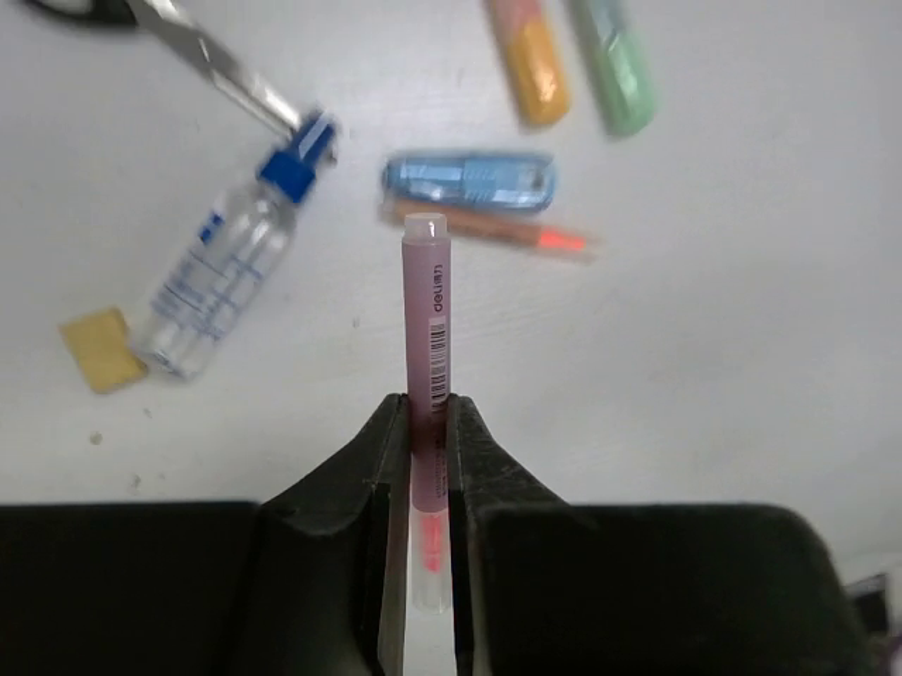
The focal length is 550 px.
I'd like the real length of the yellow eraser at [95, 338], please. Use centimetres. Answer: 3.3
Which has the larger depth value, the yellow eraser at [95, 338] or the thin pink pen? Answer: yellow eraser
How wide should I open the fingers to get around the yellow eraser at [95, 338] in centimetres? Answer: 2.3
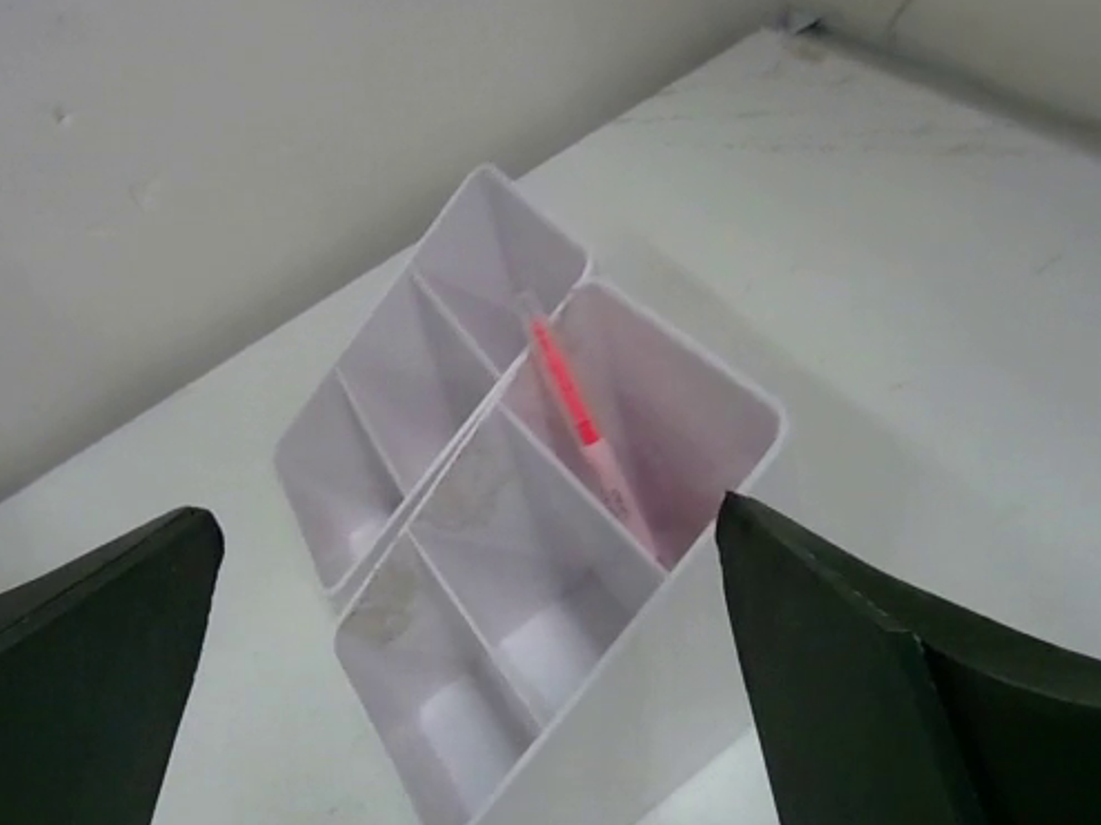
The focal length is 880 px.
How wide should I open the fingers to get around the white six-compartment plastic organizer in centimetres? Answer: 21.7
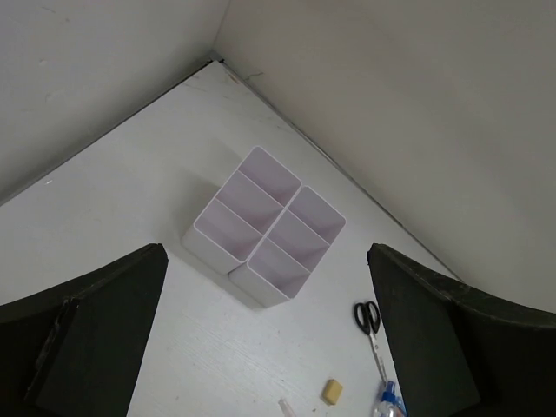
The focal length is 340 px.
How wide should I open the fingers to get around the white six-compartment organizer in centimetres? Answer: 19.8
